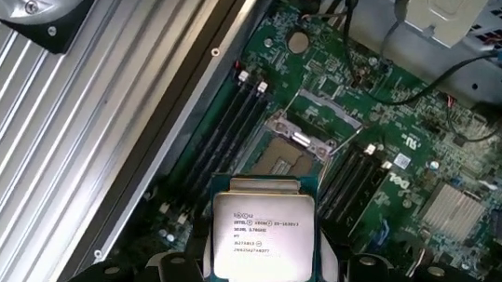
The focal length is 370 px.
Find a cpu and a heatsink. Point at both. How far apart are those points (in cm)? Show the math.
Cpu: pixel (263, 236), depth ~ 14.2 cm
Heatsink: pixel (452, 214), depth ~ 34.1 cm
Difference in the image plane ~ 19.7 cm
Depth difference = 34.1 - 14.2 = 19.9 cm
Total distance = sqrt(difference in the image plane**2 + depth difference**2) = sqrt(19.7**2 + 19.9**2) = 28.0 cm
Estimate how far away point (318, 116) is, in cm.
35.7
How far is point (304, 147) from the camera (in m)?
0.353
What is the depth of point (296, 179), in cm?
15.0
